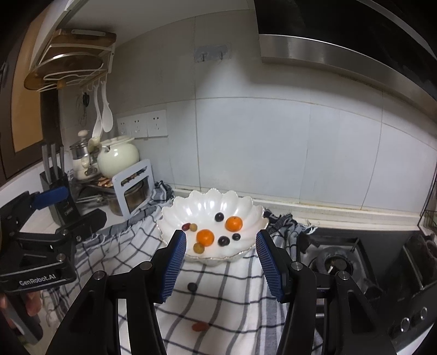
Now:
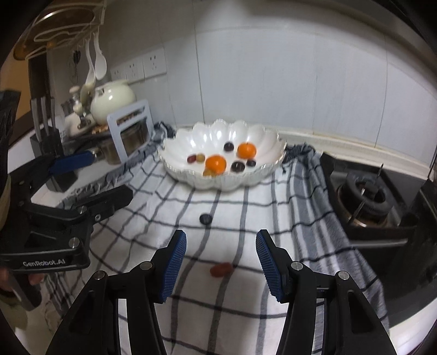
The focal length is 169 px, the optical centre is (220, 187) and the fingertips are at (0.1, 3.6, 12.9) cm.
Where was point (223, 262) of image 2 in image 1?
[202, 321]
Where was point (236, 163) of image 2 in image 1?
[222, 238]
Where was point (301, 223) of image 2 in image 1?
[267, 297]
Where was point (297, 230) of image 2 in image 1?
[263, 303]
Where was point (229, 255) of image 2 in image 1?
[207, 316]
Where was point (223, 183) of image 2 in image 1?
[207, 260]
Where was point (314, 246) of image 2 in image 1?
[274, 316]
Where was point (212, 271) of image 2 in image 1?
[193, 327]
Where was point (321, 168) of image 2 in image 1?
[295, 248]
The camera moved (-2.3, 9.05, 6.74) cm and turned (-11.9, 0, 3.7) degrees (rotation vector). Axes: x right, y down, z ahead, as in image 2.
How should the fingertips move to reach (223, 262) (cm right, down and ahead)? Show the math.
In image 1: (202, 321)
Lens distortion: too large to triangulate
Estimated depth ≈ 21.3 cm
Right of the camera ≈ 0.4 cm
Down from the camera ≈ 10.1 cm
Offset = (right, down, depth) - fingertips = (0.4, 10.1, 21.3) - (0.1, 3.6, 12.9) = (0.3, 6.5, 8.4) cm
Between the fingers? no
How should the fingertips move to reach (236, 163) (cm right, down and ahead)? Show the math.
In image 1: (222, 238)
Lens distortion: too large to triangulate
Estimated depth ≈ 35.0 cm
Right of the camera ≈ 3.3 cm
Down from the camera ≈ -5.2 cm
Offset = (right, down, depth) - fingertips = (3.3, -5.2, 35.0) - (0.1, 3.6, 12.9) = (3.2, -8.8, 22.1) cm
Between the fingers? no
